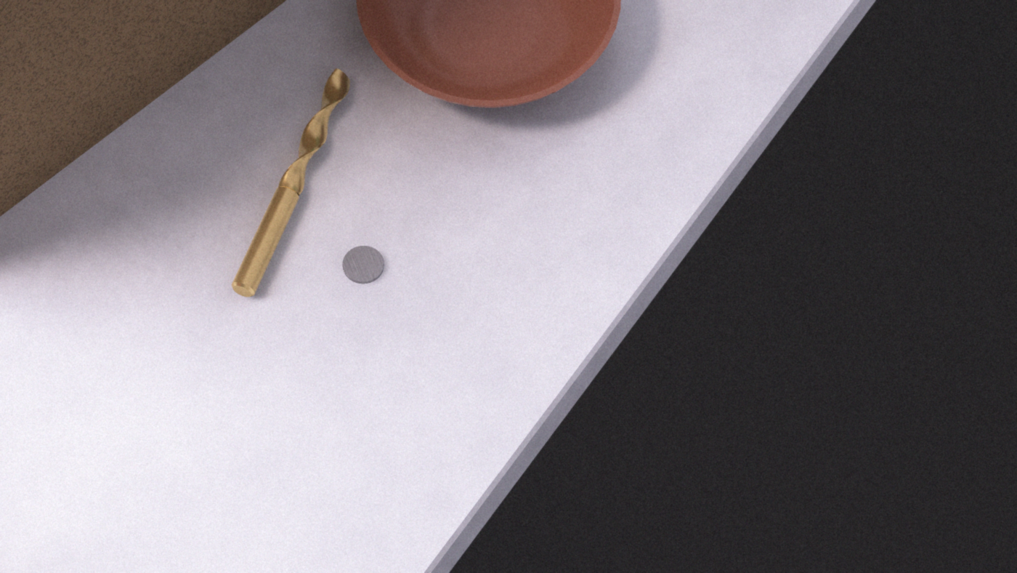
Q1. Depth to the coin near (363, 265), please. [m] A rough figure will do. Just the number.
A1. 1.2

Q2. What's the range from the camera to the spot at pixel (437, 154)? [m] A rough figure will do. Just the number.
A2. 1.2

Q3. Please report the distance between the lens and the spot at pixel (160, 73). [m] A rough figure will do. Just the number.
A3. 1.2

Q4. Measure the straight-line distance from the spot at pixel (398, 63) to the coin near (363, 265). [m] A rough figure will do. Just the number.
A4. 0.1

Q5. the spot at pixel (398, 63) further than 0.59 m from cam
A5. yes

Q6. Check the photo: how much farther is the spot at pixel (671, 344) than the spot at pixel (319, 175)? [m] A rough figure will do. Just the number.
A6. 1.0

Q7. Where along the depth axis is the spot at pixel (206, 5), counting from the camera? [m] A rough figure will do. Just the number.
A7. 1.2

